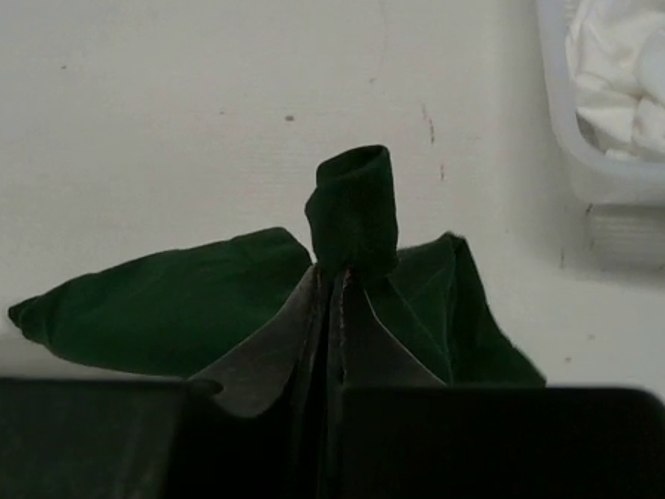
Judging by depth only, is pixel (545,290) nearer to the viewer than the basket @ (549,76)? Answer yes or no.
no
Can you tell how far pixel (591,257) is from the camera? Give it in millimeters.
390 mm, roughly.
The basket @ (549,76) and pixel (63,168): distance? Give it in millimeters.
My estimate is 362 mm.
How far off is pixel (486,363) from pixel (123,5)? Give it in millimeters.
It comes to 439 mm.
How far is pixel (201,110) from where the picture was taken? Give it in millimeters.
466 mm, roughly.
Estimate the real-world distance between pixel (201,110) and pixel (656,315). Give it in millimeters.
My estimate is 366 mm.
